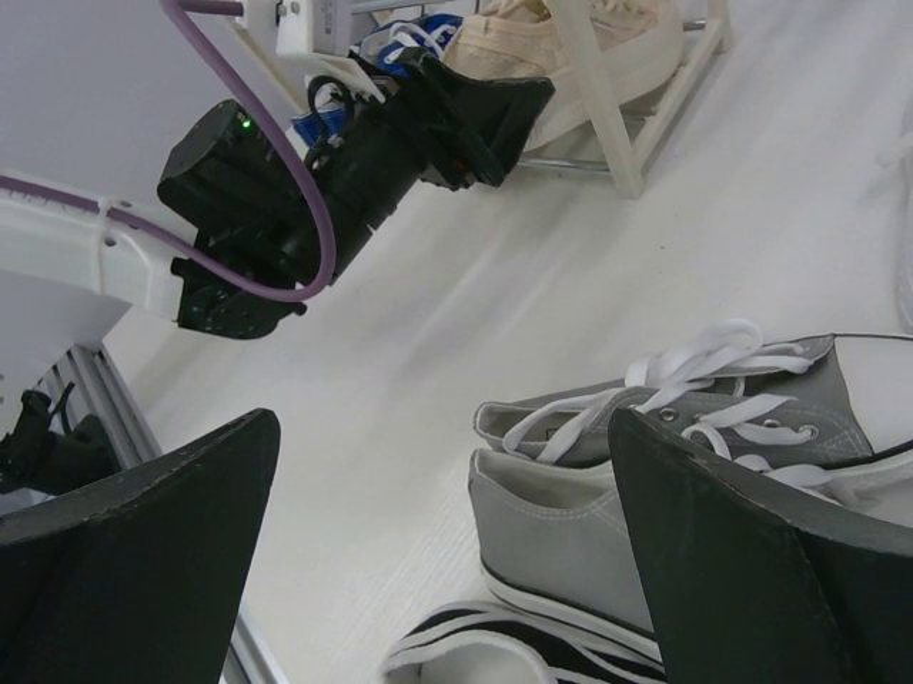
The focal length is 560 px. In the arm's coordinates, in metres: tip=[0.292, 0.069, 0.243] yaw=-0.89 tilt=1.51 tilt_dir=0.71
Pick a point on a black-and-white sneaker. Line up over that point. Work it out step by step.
Black-and-white sneaker: pixel (477, 641)
Spot straight below the gripper: (604, 571)
Gap right in the picture ≈ -0.064 m
Gap up in the picture ≈ -0.029 m
Picture right, in the arm's axes = (cos(yaw), sin(yaw)) = (cos(-0.89), sin(-0.89)) = (0.629, -0.777)
Picture up, in the arm's axes = (-sin(yaw), cos(yaw)) = (0.777, 0.629)
Move = gap right * picture right + gap up * picture up = -0.064 * (0.629, -0.777) + (-0.029) * (0.777, 0.629) = (-0.063, 0.031) m
Target = tip + move = (0.292, 0.069) + (-0.063, 0.031) = (0.229, 0.100) m
Length of the move = sqrt((-0.063)^2 + 0.031^2) = 0.070 m
Lined up to begin with (within 0.02 m)? 0.070 >= 0.02, so no
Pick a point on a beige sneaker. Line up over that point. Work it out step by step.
Beige sneaker: pixel (508, 42)
Spot straight below the gripper: (604, 571)
Gap right in the picture ≈ 0.010 m (as if seen from straight overhead; perspective puts the point's pixel left of the landing spot)
Gap up in the picture ≈ 0.330 m
Picture right, in the arm's axes = (cos(yaw), sin(yaw)) = (cos(-0.89), sin(-0.89)) = (0.629, -0.777)
Picture up, in the arm's axes = (-sin(yaw), cos(yaw)) = (0.777, 0.629)
Move = gap right * picture right + gap up * picture up = 0.010 * (0.629, -0.777) + 0.330 * (0.777, 0.629) = (0.263, 0.200) m
Target = tip + move = (0.292, 0.069) + (0.263, 0.200) = (0.555, 0.269) m
Length of the move = sqrt(0.263^2 + 0.200^2) = 0.330 m
Lined up to begin with (within 0.02 m)? 0.330 >= 0.02, so no
